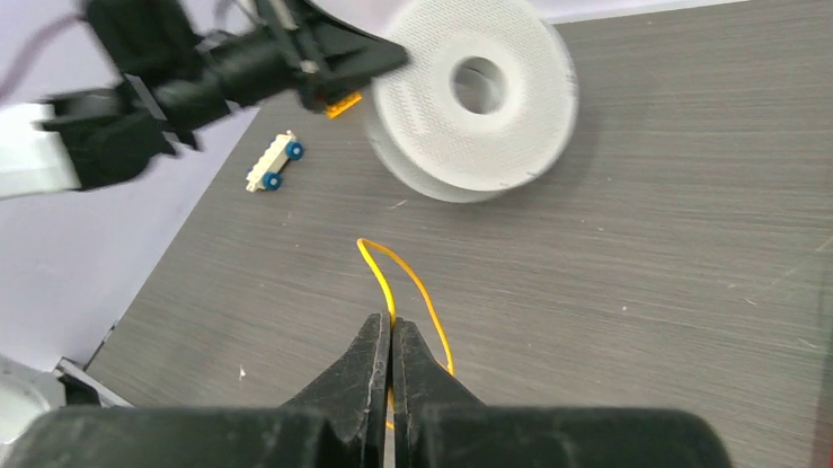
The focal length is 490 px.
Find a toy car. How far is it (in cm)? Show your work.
Position in the image: (263, 177)
Edges: (254, 191), (296, 139)
Span in the image = sqrt((296 - 254)^2 + (191 - 139)^2) = 67 px
Actual span: about 10.6 cm
Depth = focal length * actual span / span in the image = 490 * 10.6 / 67 = 77.5 cm
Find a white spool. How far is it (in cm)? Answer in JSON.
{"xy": [472, 112], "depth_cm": 48.1}
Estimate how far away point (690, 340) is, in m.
0.404
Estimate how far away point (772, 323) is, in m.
0.383
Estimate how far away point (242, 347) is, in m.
0.633
